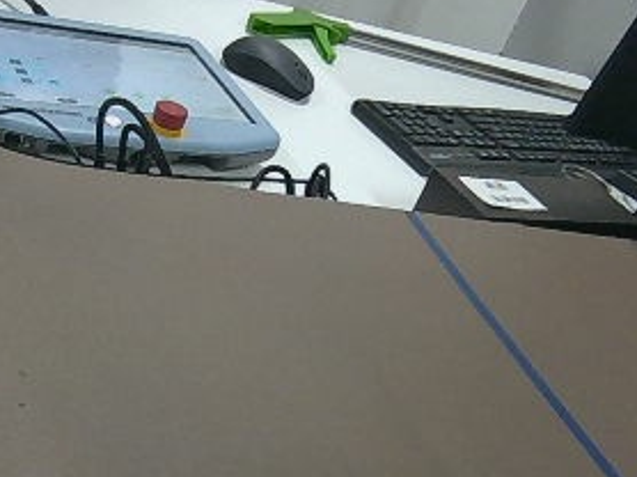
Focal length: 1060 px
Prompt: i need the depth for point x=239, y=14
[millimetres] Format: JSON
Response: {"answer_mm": 1338}

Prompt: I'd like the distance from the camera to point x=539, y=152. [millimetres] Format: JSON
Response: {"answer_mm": 1267}

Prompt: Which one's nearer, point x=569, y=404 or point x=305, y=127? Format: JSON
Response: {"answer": "point x=569, y=404"}

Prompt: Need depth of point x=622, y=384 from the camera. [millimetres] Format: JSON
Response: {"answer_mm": 687}

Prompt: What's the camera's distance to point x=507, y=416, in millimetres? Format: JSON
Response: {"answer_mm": 603}

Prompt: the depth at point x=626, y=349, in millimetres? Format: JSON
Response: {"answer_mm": 729}

